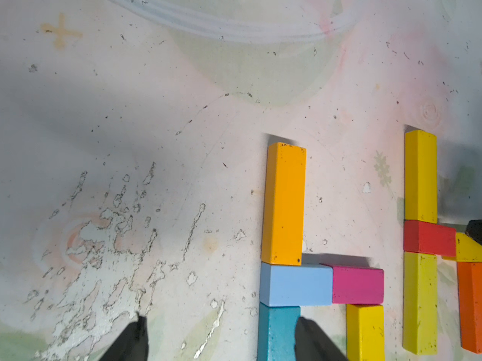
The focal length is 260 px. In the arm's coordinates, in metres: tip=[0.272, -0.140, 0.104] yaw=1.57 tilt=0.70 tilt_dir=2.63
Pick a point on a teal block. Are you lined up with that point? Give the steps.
Teal block: pixel (276, 346)
Spot straight below the gripper: (173, 266)
Offset right in the image ≈ 0.076 m
Offset up in the image ≈ -0.058 m
Image right, in the arm's axes = (cos(yaw), sin(yaw)) = (cos(1.57), sin(1.57)) = (0.001, 1.000)
Image up, in the arm's axes = (-sin(yaw), cos(yaw)) = (-1.000, 0.001)
Move = offset right × image right + offset up × image up = 0.076 × (0.001, 1.000) + (-0.058) × (-1.000, 0.001) = (0.058, 0.076) m
Goal = tip + move = (0.272, -0.140) + (0.058, 0.076) = (0.330, -0.064) m
Distance to move = √(0.058² + 0.076²) = 0.096 m
Lined up (within 0.02 m)? 0.096 ≥ 0.02, so no
